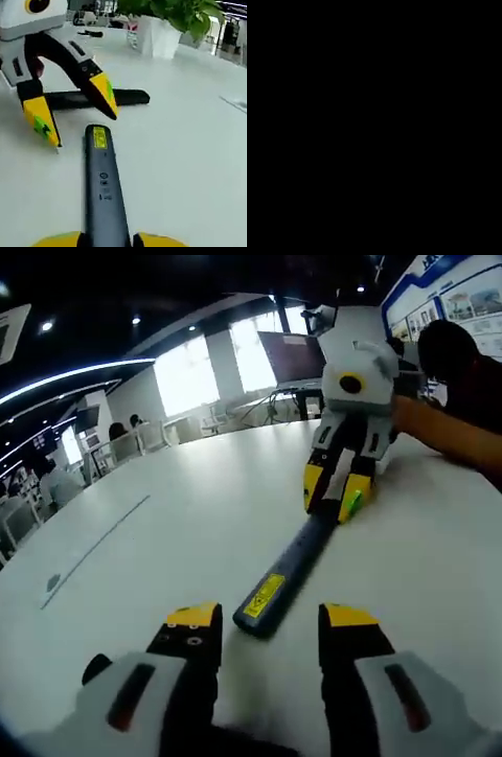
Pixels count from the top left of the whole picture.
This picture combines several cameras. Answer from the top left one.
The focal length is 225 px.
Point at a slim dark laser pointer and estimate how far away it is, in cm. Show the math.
Pixel: (102, 193)
Edge pixels: (85, 204), (122, 201)
Apparent span = √((122 − 85)² + (204 − 201)²) = 37 px
Physical span ≈ 2.4 cm
Depth = focal length × physical span / apparent span = 225 × 2.4 / 37 = 14.6 cm
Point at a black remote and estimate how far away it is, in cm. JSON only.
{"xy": [133, 97], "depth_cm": 30.4}
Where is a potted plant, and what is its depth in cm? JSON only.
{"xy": [170, 1], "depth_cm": 50.6}
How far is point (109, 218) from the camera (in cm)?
12.9
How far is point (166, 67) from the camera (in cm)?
57.0
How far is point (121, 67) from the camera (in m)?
0.501
